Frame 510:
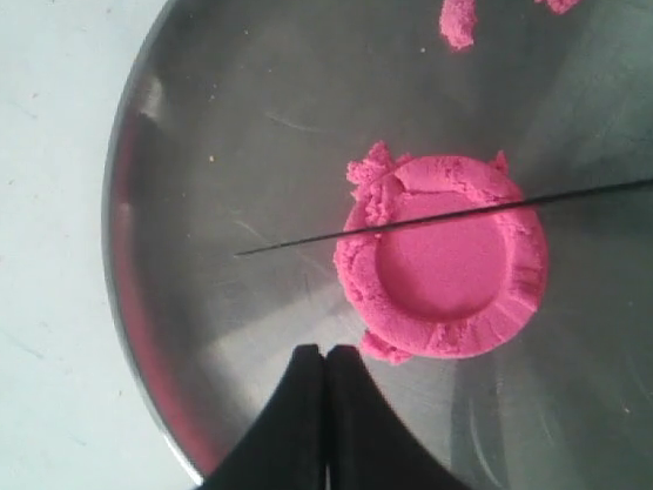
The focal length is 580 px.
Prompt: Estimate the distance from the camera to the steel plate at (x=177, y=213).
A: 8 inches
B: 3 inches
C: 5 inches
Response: A

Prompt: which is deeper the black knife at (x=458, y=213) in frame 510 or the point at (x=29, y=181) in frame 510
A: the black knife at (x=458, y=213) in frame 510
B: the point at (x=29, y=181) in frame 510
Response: B

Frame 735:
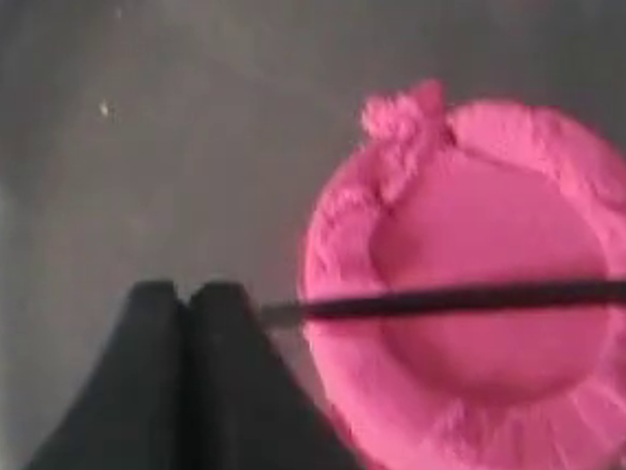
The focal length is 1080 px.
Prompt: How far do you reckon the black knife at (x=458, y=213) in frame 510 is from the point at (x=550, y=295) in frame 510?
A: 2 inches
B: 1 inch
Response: A

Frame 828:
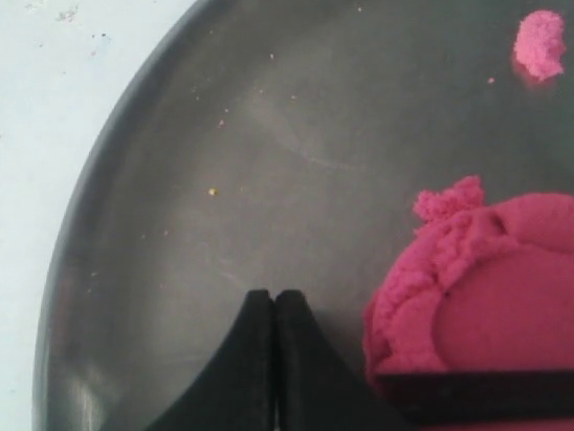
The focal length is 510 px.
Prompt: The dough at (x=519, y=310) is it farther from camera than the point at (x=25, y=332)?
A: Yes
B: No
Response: B

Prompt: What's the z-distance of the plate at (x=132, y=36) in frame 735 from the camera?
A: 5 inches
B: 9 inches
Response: B

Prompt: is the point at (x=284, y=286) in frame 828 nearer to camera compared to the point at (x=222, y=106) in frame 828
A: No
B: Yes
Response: B

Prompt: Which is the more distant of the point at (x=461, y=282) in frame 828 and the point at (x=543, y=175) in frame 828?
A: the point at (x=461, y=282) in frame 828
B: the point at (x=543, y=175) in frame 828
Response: B

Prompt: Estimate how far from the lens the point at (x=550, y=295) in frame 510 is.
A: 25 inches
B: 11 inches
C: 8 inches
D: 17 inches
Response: C

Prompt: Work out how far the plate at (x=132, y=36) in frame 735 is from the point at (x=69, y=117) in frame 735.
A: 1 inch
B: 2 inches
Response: A

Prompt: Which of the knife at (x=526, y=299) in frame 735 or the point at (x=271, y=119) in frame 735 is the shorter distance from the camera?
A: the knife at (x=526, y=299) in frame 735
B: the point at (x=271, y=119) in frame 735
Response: A

